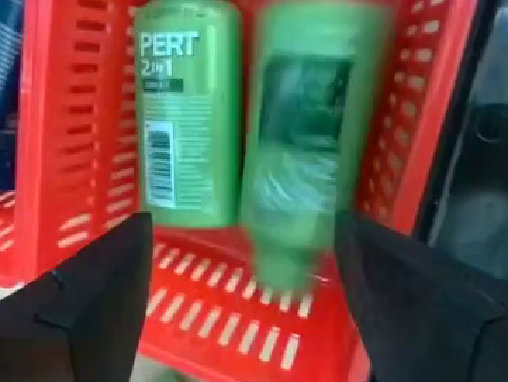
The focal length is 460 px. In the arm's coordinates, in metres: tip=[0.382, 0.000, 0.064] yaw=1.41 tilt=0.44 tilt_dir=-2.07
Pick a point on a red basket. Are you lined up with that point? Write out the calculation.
Red basket: pixel (424, 76)
Going straight down, the gripper lands at: (295, 193)
Error right in the picture ≈ 0.033 m
Error up in the picture ≈ 0.038 m
Picture right, in the arm's axes = (cos(yaw), sin(yaw)) = (cos(1.41), sin(1.41)) = (0.160, 0.987)
Picture up, in the arm's axes = (-sin(yaw), cos(yaw)) = (-0.987, 0.160)
Move = error right · picture right + error up · picture up = 0.033 · (0.160, 0.987) + 0.038 · (-0.987, 0.160) = (-0.032, 0.039) m
New position = tip + move = (0.382, 0.000) + (-0.032, 0.039) = (0.350, 0.039) m
Distance to move = √((-0.032)² + 0.039²) = 0.050 m
Lined up (within 0.02 m)? 0.050 ≥ 0.02, so no
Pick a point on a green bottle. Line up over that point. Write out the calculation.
Green bottle: pixel (296, 134)
Going straight down, the gripper lands at: (295, 193)
Error right in the picture ≈ -0.001 m
Error up in the picture ≈ 0.019 m
Picture right, in the arm's axes = (cos(yaw), sin(yaw)) = (cos(1.41), sin(1.41)) = (0.160, 0.987)
Picture up, in the arm's axes = (-sin(yaw), cos(yaw)) = (-0.987, 0.160)
Move = error right · picture right + error up · picture up = -0.001 · (0.160, 0.987) + 0.019 · (-0.987, 0.160) = (-0.019, 0.002) m
New position = tip + move = (0.382, 0.000) + (-0.019, 0.002) = (0.363, 0.002) m
Distance to move = √((-0.019)² + 0.002²) = 0.019 m
Lined up already (within 0.02 m)? 0.019 < 0.02, so yes
